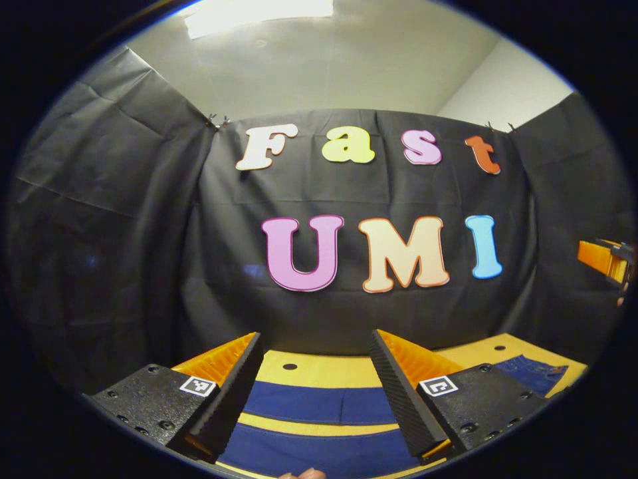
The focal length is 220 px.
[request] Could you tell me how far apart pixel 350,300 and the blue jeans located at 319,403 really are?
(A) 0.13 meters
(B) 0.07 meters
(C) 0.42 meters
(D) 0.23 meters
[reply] C
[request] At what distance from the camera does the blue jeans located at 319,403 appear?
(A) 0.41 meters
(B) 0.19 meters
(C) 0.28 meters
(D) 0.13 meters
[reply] A
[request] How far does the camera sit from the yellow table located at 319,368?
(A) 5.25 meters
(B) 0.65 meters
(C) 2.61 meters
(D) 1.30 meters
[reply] B
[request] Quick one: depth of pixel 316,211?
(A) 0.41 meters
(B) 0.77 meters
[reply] B
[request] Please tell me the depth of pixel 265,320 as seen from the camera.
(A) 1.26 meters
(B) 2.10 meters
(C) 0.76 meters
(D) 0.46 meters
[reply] C
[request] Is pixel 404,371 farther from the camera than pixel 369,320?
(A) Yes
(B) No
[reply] B
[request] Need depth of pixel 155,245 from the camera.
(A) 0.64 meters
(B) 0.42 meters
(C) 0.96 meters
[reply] A
